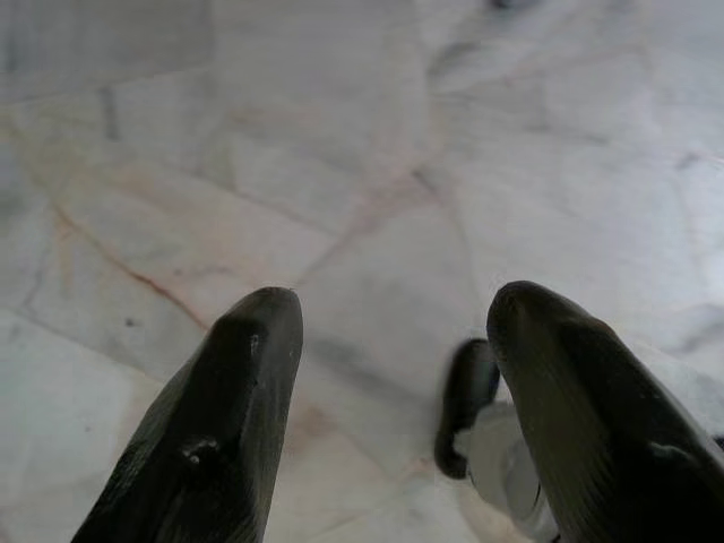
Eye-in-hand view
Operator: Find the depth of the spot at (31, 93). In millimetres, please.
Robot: 882 millimetres.
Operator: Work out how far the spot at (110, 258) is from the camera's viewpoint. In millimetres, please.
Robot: 795 millimetres.
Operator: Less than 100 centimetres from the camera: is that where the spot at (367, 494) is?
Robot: Yes.
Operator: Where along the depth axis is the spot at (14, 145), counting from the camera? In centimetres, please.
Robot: 87.4 centimetres.
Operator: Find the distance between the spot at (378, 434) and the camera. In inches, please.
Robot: 27.0 inches.
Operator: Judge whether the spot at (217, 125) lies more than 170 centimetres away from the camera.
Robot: No.
